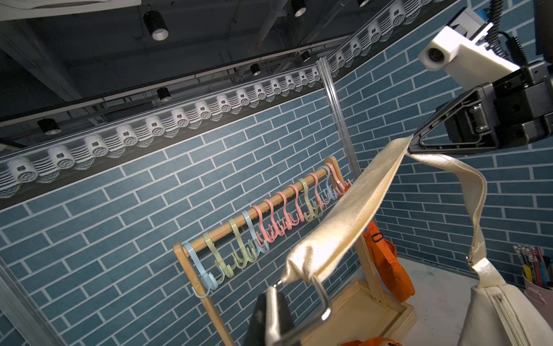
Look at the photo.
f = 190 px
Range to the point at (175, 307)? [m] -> 0.632 metres
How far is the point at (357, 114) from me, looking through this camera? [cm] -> 87.5 centimetres
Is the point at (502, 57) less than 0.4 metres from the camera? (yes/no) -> Yes
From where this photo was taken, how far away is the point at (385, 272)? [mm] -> 675 millimetres
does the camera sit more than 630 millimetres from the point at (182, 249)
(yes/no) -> No
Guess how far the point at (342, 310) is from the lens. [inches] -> 31.0 inches
